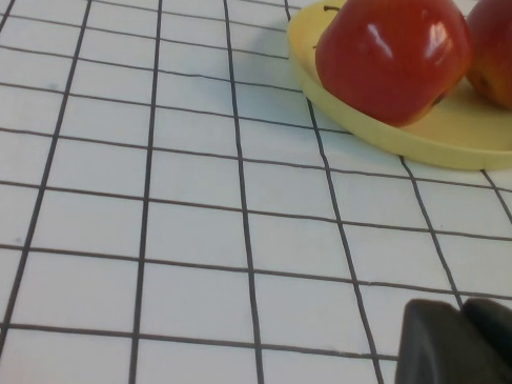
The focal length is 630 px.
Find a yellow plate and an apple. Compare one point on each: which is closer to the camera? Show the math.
Yellow plate: pixel (466, 133), depth: about 38.9 cm
Apple: pixel (394, 51), depth: about 32.9 cm
Compare the depths: 32.9 < 38.9
Closer to the camera: apple
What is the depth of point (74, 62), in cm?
37.9
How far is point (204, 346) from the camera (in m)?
0.243
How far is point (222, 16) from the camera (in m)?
0.458
